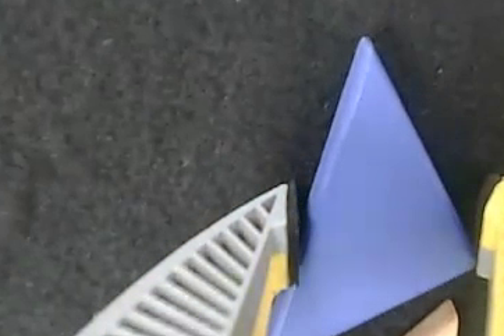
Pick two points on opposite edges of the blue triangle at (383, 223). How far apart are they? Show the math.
Actual span ~ 3.1 cm
Edges: (309, 200), (472, 252)
Span in the image = sqrt((472 - 309)**2 + (252 - 200)**2) = 171 px
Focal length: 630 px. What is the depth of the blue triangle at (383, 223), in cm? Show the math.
Depth = focal length * actual span / span in the image = 630 * 3.1 / 171 = 11.4 cm
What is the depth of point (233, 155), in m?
0.11
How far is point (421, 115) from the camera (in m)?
0.11
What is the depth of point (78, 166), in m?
0.11
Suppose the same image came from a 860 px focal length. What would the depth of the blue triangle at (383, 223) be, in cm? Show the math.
Depth = focal length * actual span / span in the image = 860 * 3.1 / 171 = 15.6 cm
